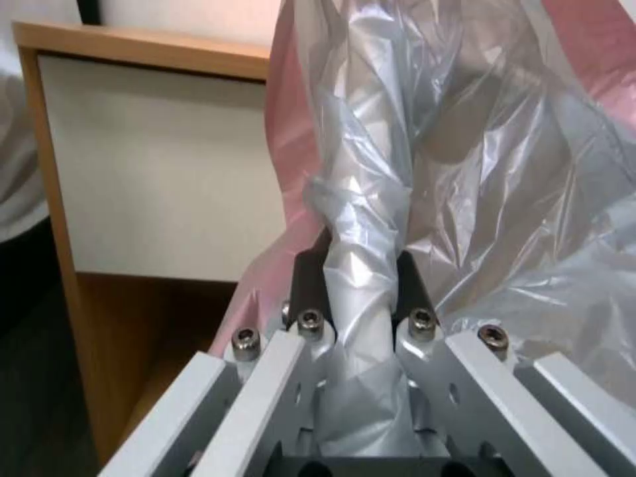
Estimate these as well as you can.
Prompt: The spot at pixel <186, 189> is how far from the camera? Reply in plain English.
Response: 28.6 centimeters from the camera.

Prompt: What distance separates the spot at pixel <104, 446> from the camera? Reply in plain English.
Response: Roughly 38.2 centimeters.

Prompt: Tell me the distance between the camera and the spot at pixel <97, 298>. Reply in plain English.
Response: I'd estimate 34.2 centimeters.

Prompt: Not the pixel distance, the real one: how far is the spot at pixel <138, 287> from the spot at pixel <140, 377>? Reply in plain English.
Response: They're about 10.1 centimeters apart.

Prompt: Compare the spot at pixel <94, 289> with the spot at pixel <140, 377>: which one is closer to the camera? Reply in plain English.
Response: I'd say the spot at pixel <94, 289>.

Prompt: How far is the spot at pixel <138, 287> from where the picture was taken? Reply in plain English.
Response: 44.6 centimeters, roughly.

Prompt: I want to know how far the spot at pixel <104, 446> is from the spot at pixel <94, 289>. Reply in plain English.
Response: It's about 15.4 centimeters.

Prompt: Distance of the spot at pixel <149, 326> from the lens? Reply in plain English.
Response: Estimated at 48.7 centimeters.

